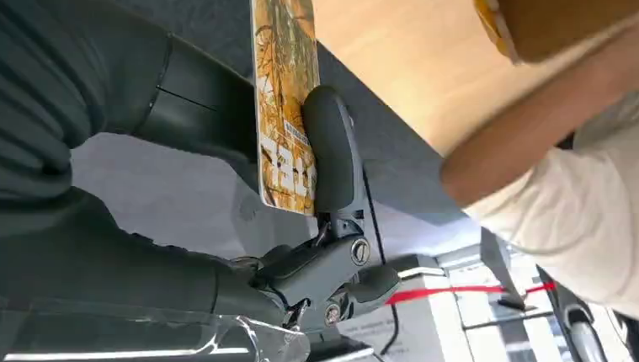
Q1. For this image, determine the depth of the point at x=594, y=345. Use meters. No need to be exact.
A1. 1.50 meters

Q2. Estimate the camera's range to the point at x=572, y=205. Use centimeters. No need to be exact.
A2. 55 centimeters

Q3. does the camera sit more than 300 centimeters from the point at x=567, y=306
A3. No

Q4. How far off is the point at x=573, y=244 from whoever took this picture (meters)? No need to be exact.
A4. 0.55 meters

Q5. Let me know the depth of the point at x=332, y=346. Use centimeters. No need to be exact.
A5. 112 centimeters

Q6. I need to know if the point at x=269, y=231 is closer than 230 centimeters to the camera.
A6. Yes

